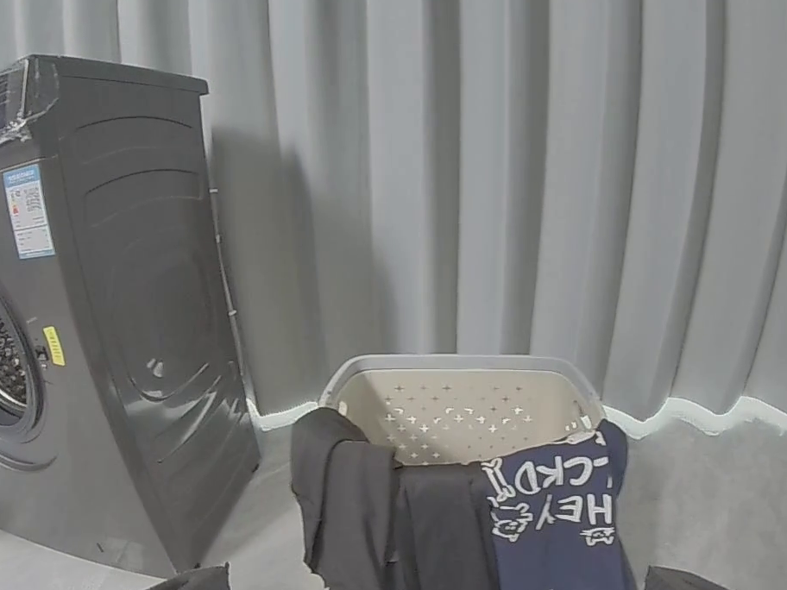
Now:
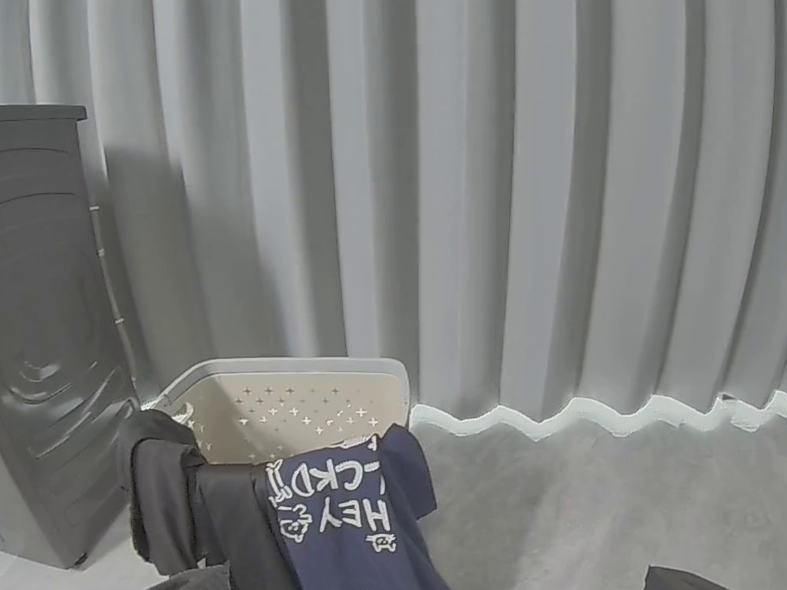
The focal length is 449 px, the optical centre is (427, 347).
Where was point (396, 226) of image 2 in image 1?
[524, 225]
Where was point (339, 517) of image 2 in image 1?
[555, 514]
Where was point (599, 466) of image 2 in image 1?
[703, 463]
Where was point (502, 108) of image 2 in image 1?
[630, 115]
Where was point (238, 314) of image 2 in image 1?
[351, 311]
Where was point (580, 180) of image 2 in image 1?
[698, 189]
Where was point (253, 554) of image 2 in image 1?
[455, 557]
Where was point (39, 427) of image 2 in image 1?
[156, 428]
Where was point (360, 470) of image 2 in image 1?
[589, 465]
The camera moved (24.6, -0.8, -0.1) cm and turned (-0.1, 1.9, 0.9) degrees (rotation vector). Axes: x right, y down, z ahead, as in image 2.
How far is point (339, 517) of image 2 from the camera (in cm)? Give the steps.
Match in image 1: (555, 514)
Lens distortion: too large to triangulate
Estimated depth ~ 51.8 cm
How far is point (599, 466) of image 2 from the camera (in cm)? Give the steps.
Match in image 1: (703, 463)
Lens distortion: too large to triangulate
Estimated depth ~ 100.6 cm
